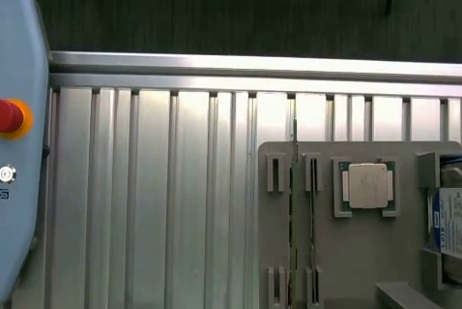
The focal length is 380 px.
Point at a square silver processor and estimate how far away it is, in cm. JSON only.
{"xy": [367, 178], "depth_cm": 36.8}
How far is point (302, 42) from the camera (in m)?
1.25
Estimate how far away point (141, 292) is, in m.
0.38
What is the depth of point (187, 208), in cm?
38.3
